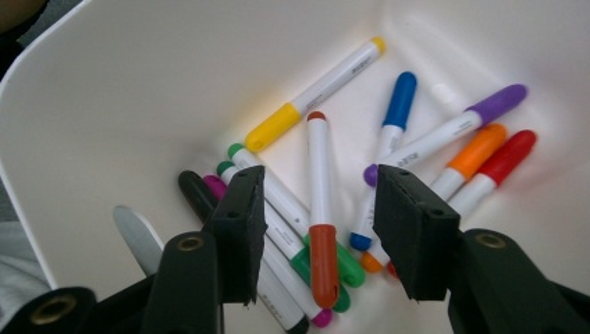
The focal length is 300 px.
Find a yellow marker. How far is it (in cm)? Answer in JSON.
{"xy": [281, 121], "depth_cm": 23.1}
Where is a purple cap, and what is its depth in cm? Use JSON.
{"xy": [490, 107], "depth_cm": 21.1}
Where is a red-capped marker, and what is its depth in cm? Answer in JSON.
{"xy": [494, 170], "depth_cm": 20.7}
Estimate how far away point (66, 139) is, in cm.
12.8
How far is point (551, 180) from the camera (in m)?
0.210
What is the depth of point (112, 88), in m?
0.144
